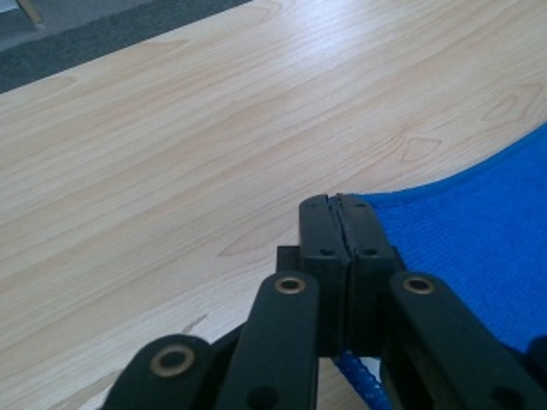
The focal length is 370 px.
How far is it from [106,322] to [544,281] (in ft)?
0.755

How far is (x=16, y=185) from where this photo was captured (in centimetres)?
23.0

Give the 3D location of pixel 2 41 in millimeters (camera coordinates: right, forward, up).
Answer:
(-801, 1140, 484)

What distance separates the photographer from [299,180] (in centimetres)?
22.6

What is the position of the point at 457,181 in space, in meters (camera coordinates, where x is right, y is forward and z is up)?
(0.112, 0.219, 0.014)

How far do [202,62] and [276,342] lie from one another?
255 millimetres

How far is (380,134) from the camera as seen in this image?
0.786 feet

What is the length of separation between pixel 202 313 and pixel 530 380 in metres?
0.163

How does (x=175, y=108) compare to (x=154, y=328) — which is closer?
(x=154, y=328)

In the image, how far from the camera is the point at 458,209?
21.1 centimetres

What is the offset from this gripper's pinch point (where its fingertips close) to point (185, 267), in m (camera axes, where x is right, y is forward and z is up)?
(-0.063, 0.090, -0.026)

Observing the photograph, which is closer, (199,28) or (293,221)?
(293,221)

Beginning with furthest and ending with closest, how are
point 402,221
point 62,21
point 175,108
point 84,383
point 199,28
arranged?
point 62,21, point 199,28, point 175,108, point 402,221, point 84,383

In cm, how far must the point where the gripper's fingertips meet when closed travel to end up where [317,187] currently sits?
11.2

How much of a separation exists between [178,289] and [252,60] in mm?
172

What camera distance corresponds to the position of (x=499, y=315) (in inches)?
7.21

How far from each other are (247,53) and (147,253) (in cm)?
16.3

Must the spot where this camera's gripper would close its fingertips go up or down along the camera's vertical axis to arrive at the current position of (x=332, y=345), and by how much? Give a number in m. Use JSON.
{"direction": "down", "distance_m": 0.024}

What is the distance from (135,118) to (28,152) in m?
0.068

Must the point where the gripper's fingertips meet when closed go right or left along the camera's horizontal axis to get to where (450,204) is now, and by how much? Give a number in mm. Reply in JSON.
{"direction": "right", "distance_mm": 88}

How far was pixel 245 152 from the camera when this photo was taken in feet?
0.775

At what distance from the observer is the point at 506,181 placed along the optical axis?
0.218 metres

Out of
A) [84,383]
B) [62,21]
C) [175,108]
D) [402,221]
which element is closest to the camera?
[84,383]

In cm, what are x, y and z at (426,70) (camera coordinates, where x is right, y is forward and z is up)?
(11.2, 26.4, 9.8)

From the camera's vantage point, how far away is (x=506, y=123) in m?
0.240

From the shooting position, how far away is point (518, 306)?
185 millimetres

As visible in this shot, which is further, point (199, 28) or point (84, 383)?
point (199, 28)
